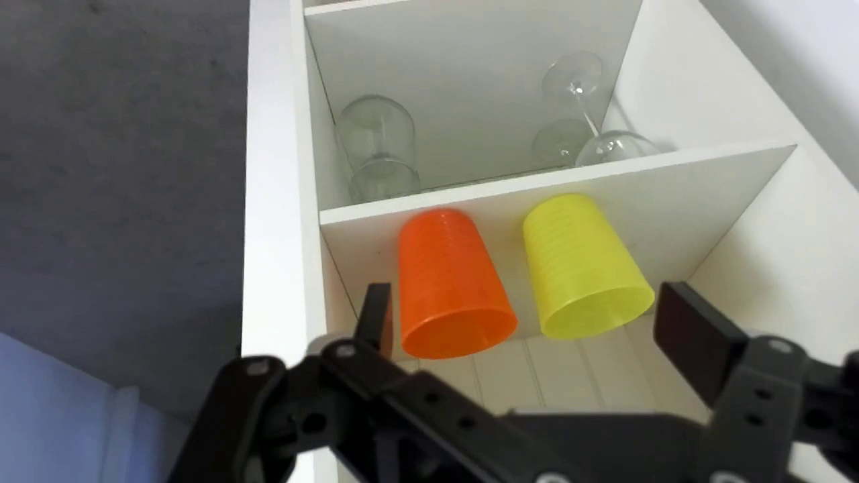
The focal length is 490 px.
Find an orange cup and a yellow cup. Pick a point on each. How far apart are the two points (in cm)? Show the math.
Orange cup: at (446, 282), depth ≈ 30.9 cm
Yellow cup: at (583, 261), depth ≈ 32.6 cm
Offset in the image plane ≈ 9.2 cm
Depth offset = 32.6 - 30.9 = 1.7 cm
Straight-line distance = √(offset in the image plane² + depth offset²) = √(9.2² + 1.7²) = 9.4 cm
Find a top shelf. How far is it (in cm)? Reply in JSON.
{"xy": [691, 208], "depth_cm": 40.9}
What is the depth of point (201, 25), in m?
1.598
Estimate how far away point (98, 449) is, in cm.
324.7
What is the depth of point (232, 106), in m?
1.859
